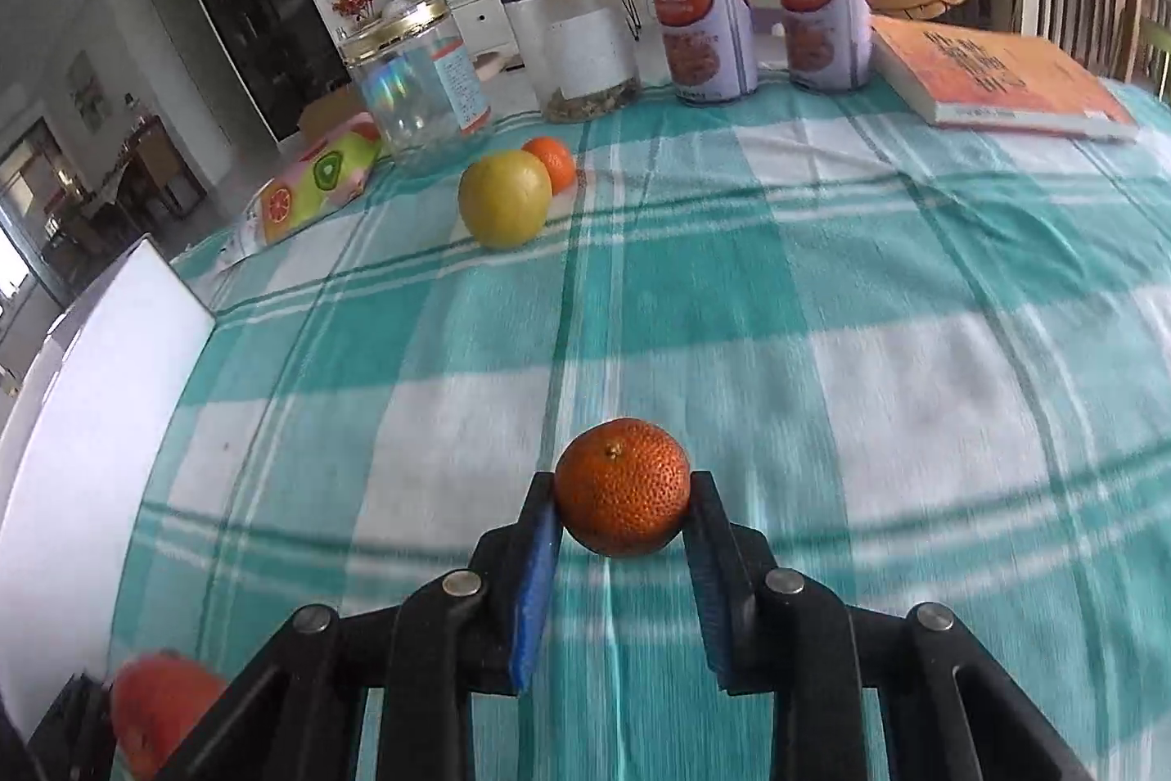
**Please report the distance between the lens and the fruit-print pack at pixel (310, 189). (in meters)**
0.343

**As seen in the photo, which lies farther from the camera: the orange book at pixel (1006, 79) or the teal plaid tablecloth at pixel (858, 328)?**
orange book

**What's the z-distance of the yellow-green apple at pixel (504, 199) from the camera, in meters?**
0.228

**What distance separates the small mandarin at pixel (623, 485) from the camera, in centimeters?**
10.0

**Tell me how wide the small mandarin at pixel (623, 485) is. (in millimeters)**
30

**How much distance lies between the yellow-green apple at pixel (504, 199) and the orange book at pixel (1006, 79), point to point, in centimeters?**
34.5

